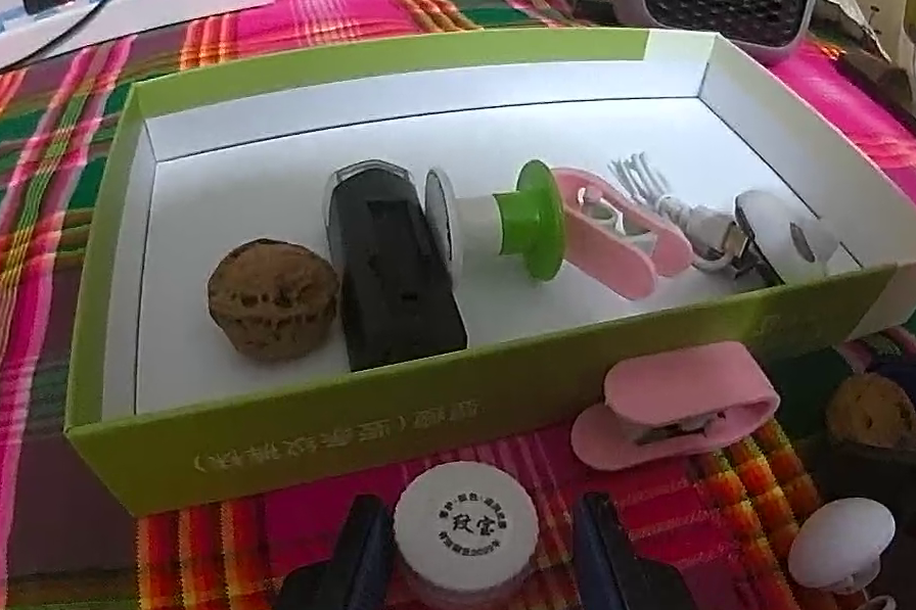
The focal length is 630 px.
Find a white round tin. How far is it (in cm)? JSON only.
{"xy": [467, 535], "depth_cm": 11.0}
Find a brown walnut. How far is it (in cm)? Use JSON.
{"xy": [866, 407], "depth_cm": 13.2}
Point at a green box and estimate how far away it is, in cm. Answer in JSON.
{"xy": [377, 444], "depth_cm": 12.9}
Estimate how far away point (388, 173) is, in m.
0.173
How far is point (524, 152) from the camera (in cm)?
22.1
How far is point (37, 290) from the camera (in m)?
0.166
